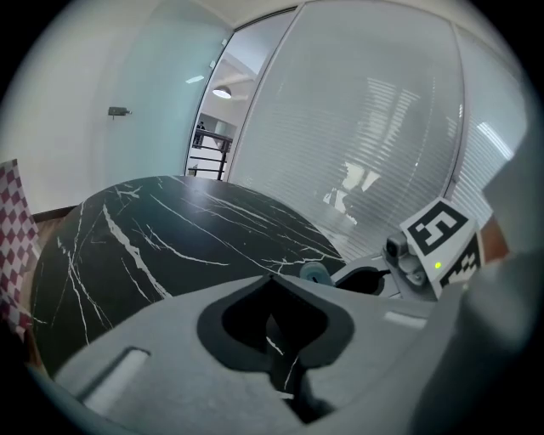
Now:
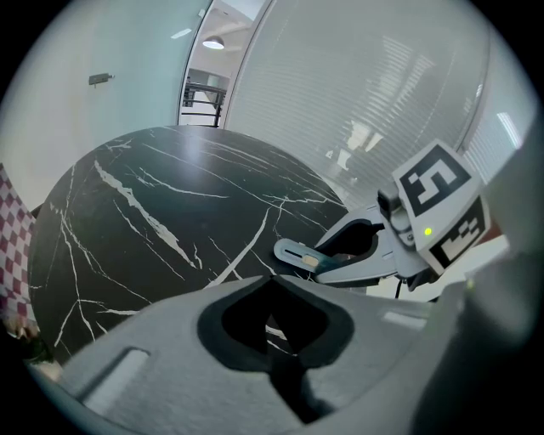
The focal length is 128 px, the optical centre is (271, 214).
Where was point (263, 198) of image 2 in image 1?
[262, 263]
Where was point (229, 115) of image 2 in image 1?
[234, 163]
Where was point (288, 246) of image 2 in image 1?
hidden
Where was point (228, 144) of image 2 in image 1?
[231, 201]
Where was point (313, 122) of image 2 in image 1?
[309, 177]
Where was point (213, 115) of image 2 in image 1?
[219, 161]
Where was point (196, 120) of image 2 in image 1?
[204, 164]
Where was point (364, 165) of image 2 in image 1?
[359, 214]
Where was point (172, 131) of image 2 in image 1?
[180, 182]
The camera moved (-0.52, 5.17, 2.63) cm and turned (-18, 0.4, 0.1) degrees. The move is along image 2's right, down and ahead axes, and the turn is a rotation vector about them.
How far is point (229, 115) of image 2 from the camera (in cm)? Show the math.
In image 1: (234, 163)
Lens distortion: too large to triangulate
Depth ≈ 66.9 cm
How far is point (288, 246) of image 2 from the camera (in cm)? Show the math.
In image 1: hidden, so can't triangulate
Depth ≈ 16.5 cm
